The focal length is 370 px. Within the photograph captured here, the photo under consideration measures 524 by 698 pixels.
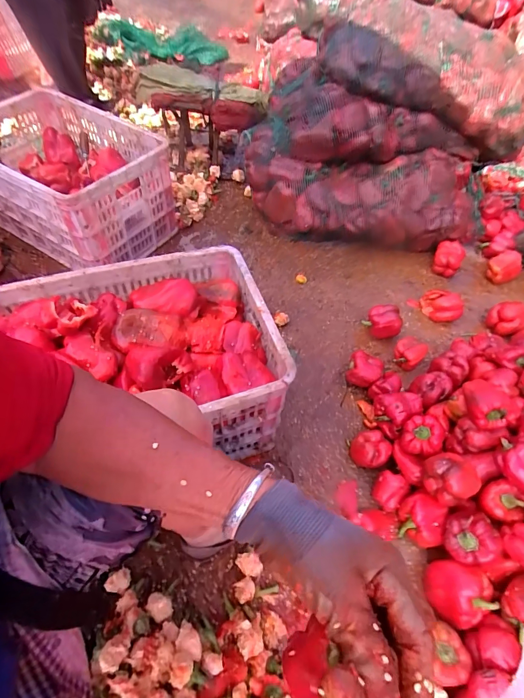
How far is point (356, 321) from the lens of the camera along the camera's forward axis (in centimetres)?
110.0

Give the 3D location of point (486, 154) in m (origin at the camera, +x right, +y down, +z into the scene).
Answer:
(0.771, -0.671, 1.277)

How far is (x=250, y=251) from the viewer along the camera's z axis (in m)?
1.247

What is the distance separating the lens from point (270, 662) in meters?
0.599

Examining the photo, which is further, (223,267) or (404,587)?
(223,267)

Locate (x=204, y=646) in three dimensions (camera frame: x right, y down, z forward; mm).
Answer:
(-92, 471, 587)

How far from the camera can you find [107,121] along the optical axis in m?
1.144

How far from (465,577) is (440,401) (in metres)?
0.367

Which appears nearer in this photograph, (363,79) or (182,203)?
(363,79)

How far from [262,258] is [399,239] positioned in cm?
46.0

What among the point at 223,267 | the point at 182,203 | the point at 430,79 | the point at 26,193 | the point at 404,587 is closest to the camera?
the point at 404,587

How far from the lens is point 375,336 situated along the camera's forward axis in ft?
3.369

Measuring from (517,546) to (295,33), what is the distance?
1.754 meters

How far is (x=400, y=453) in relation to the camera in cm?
78.9

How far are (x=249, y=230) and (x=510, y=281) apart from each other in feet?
2.992

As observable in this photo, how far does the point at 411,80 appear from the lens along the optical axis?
41.12 inches

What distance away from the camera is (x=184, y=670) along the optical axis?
0.547m

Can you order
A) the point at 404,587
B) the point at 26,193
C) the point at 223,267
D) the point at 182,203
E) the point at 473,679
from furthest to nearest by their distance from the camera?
the point at 182,203 > the point at 26,193 > the point at 223,267 > the point at 473,679 > the point at 404,587

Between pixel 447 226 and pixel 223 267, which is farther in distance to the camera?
pixel 447 226

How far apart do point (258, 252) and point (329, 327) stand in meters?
0.376

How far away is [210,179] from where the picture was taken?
1.459m

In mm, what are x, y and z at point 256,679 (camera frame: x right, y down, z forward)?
(-8, 515, 578)

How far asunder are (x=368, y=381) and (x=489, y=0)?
160.5 centimetres
